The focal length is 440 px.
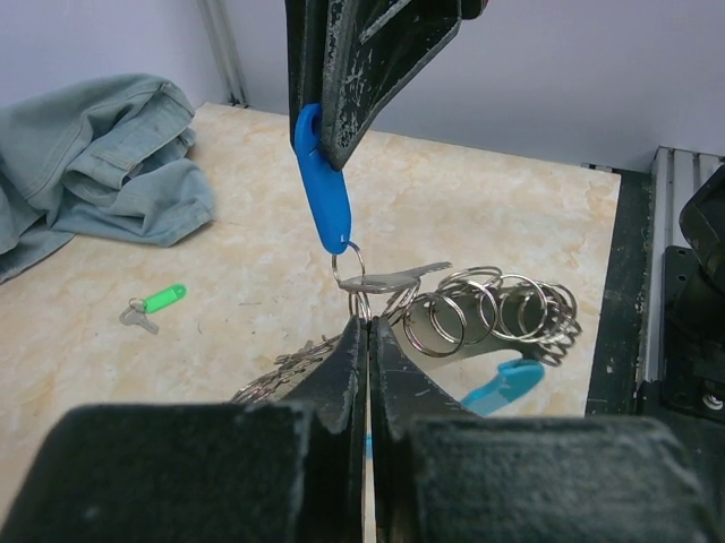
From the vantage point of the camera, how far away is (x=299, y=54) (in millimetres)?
122

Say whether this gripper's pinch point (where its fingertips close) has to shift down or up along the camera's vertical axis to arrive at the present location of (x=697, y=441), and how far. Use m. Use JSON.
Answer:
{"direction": "down", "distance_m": 0.110}

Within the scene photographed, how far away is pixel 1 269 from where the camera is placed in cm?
51.5

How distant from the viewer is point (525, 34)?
0.583 metres

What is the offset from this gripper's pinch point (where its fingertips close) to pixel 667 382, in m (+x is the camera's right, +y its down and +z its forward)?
(0.246, 0.072, 0.212)

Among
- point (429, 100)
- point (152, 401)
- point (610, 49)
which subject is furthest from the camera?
point (429, 100)

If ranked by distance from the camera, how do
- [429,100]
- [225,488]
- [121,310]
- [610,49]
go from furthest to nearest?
[429,100]
[610,49]
[121,310]
[225,488]

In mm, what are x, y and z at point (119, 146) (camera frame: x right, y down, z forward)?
(-317, -161, 559)

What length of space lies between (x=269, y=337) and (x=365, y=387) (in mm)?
356

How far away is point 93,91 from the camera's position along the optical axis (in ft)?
1.798

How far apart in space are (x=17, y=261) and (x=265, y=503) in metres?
0.646

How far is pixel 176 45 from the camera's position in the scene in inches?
28.72

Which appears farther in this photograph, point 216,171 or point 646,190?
point 216,171

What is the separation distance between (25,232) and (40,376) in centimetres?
23.1

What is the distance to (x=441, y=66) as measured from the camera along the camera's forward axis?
658mm

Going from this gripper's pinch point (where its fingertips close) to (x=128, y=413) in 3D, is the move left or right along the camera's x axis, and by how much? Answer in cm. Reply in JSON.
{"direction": "left", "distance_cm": 2.0}

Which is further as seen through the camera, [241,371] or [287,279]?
[287,279]

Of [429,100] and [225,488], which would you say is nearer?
[225,488]

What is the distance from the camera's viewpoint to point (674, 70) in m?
0.543

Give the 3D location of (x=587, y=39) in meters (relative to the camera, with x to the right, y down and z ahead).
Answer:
(0.279, -0.298, 0.558)

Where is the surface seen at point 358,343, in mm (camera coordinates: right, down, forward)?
(-3, 19, 117)

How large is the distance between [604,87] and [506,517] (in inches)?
27.17

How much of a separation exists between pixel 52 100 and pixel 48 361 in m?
0.311

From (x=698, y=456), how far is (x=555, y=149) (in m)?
0.477

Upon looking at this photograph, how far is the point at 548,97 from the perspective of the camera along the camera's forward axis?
626 millimetres

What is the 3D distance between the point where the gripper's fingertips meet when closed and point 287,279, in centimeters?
35.1

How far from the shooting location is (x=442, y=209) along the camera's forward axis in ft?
1.818
